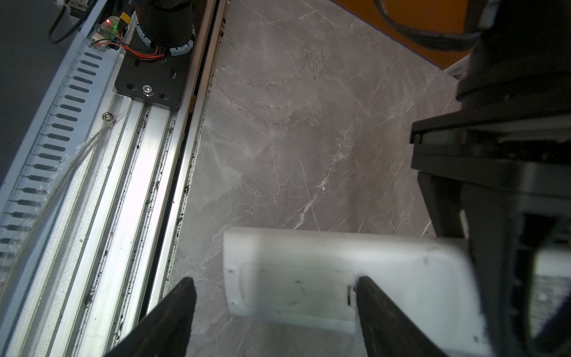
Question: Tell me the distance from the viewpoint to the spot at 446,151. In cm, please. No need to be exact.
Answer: 10 centimeters.

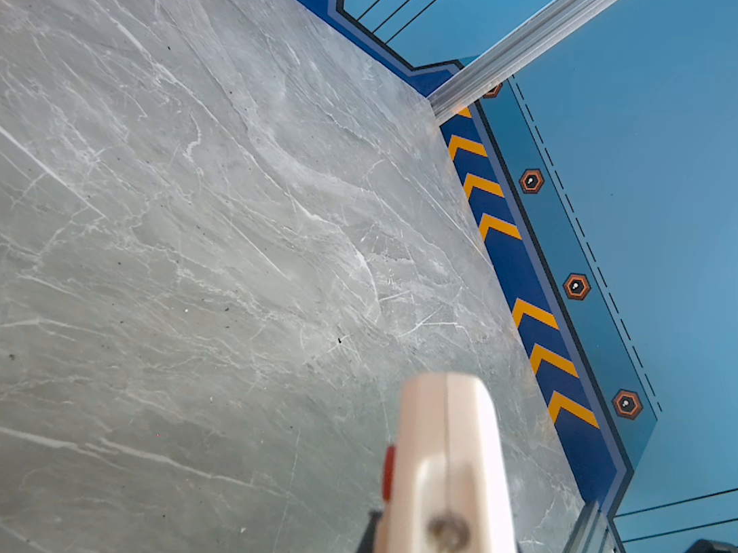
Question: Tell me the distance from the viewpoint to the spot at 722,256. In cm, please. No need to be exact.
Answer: 62 centimeters.

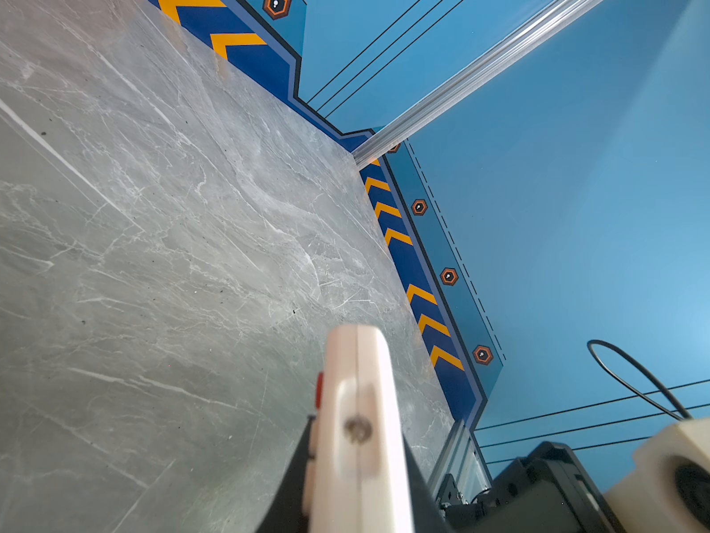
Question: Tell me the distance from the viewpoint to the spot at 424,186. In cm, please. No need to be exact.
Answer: 83 centimeters.

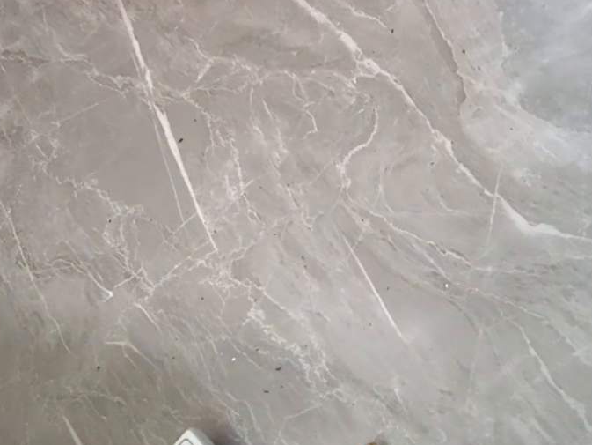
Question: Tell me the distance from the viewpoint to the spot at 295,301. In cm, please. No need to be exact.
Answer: 31 centimeters.

